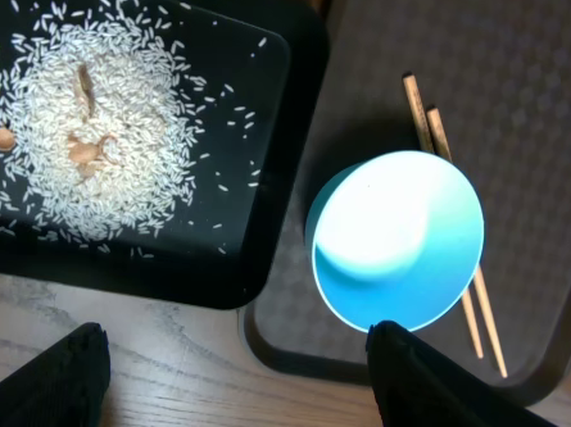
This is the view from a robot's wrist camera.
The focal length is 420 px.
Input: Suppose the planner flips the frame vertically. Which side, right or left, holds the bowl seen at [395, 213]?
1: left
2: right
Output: 2
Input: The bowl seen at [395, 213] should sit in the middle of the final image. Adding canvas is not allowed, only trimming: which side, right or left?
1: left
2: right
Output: 1
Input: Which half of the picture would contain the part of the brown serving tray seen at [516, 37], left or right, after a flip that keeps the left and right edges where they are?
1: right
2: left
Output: 1
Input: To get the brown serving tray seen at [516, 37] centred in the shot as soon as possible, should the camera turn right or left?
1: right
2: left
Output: 1
